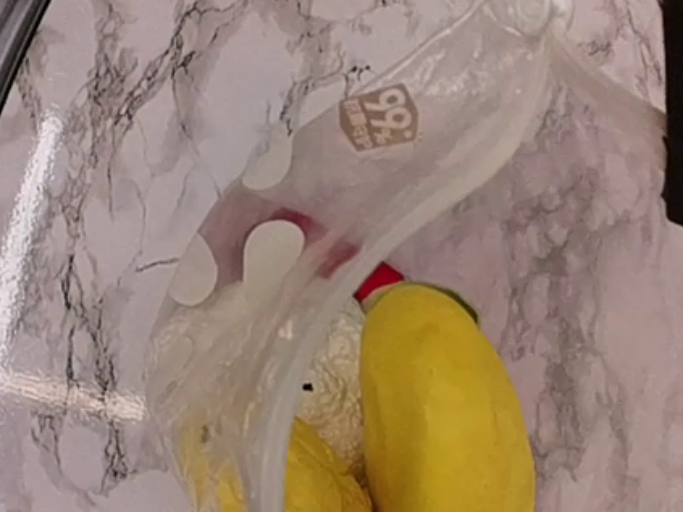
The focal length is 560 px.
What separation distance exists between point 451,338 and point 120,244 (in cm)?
20.6

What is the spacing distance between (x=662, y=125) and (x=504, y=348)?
0.250 metres

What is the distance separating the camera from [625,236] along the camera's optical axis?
0.416 meters

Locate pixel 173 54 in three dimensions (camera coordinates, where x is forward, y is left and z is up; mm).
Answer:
(331, 108, 129)

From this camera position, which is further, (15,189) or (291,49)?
(291,49)

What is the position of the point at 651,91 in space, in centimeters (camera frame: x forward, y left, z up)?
(47.3, -30.3, 16.5)

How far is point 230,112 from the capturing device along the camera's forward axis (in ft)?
1.096

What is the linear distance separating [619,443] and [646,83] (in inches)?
13.47

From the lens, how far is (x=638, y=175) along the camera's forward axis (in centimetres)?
43.8

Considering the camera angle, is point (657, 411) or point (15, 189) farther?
point (657, 411)

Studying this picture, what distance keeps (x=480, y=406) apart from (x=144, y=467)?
0.199 metres

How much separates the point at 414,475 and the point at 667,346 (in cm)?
35.0

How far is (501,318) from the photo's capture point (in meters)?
0.361

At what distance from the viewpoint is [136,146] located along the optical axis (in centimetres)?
31.1

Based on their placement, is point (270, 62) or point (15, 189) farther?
point (270, 62)

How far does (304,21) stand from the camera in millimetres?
366

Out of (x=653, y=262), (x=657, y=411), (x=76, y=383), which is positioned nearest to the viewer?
(x=76, y=383)

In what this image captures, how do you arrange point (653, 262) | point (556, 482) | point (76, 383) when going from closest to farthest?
point (76, 383)
point (556, 482)
point (653, 262)

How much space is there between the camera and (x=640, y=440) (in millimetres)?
379

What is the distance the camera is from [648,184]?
439 mm

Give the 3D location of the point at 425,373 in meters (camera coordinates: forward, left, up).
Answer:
(0.163, -0.025, -0.035)

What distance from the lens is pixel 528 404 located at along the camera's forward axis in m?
0.354

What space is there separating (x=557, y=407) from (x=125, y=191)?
1.039 ft
